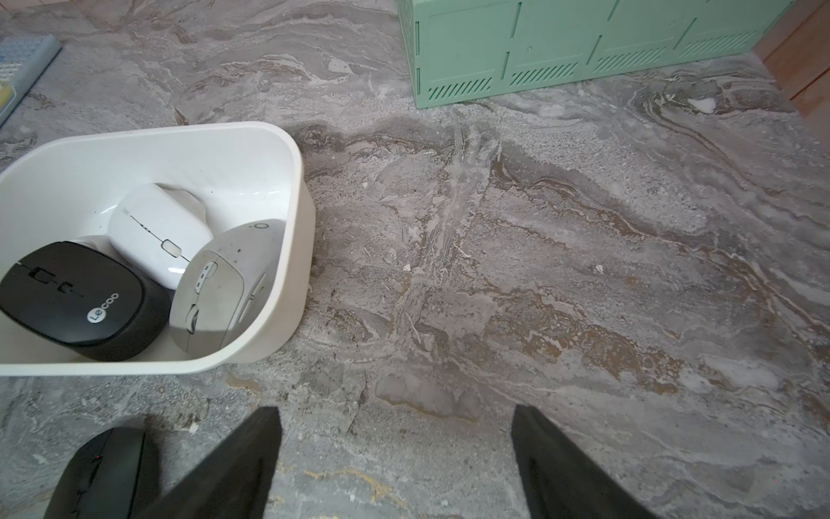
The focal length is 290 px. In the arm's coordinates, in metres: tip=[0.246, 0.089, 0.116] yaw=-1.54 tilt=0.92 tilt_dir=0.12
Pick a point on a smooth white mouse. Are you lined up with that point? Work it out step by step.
Smooth white mouse: pixel (157, 233)
Going straight down, the gripper lands at: (419, 414)
Error right in the picture ≈ -0.211 m
Error up in the picture ≈ 0.123 m
Picture right, in the arm's axes = (cos(yaw), sin(yaw)) = (cos(-1.54), sin(-1.54)) = (0.031, -1.000)
Picture up, in the arm's axes = (-sin(yaw), cos(yaw)) = (1.000, 0.031)
Move = error right × picture right + error up × picture up = -0.211 × (0.031, -1.000) + 0.123 × (1.000, 0.031) = (0.116, 0.215) m
New position = tip + move = (0.246, 0.089) + (0.116, 0.215) = (0.362, 0.304) m
Length of the move = √(0.116² + 0.215²) = 0.244 m
Lined up (within 0.02 m)? 0.244 ≥ 0.02, so no
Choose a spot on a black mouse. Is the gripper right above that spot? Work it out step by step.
Black mouse: pixel (108, 485)
Going straight down, the gripper lands at: (419, 414)
Error right in the picture ≈ -0.186 m
Error up in the picture ≈ -0.037 m
Picture right, in the arm's axes = (cos(yaw), sin(yaw)) = (cos(-1.54), sin(-1.54)) = (0.031, -1.000)
Picture up, in the arm's axes = (-sin(yaw), cos(yaw)) = (1.000, 0.031)
Move = error right × picture right + error up × picture up = -0.186 × (0.031, -1.000) + (-0.037) × (1.000, 0.031) = (-0.043, 0.185) m
New position = tip + move = (0.246, 0.089) + (-0.043, 0.185) = (0.203, 0.274) m
Length of the move = √((-0.043)² + 0.185²) = 0.190 m
Lined up (within 0.02 m)? 0.190 ≥ 0.02, so no
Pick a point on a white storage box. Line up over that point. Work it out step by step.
White storage box: pixel (237, 163)
Going straight down, the gripper lands at: (419, 414)
Error right in the picture ≈ -0.152 m
Error up in the picture ≈ 0.183 m
Picture right, in the arm's axes = (cos(yaw), sin(yaw)) = (cos(-1.54), sin(-1.54)) = (0.031, -1.000)
Picture up, in the arm's axes = (-sin(yaw), cos(yaw)) = (1.000, 0.031)
Move = error right × picture right + error up × picture up = -0.152 × (0.031, -1.000) + 0.183 × (1.000, 0.031) = (0.178, 0.158) m
New position = tip + move = (0.246, 0.089) + (0.178, 0.158) = (0.424, 0.247) m
Length of the move = √(0.178² + 0.158²) = 0.238 m
Already lined up (within 0.02 m)? 0.238 ≥ 0.02, so no
